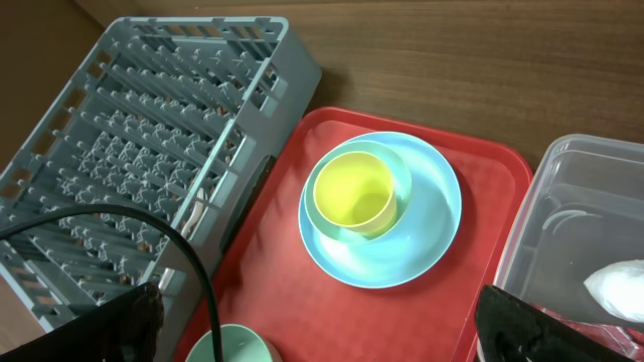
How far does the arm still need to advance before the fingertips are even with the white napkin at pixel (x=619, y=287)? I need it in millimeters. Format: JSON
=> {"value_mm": 119}
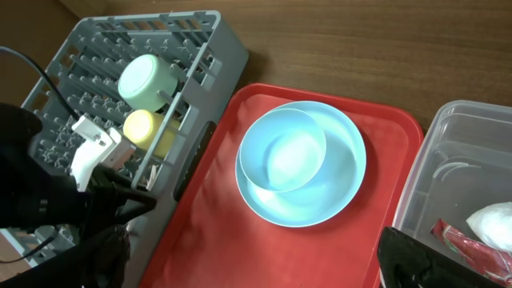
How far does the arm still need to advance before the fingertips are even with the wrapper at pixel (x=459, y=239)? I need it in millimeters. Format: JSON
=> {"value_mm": 125}
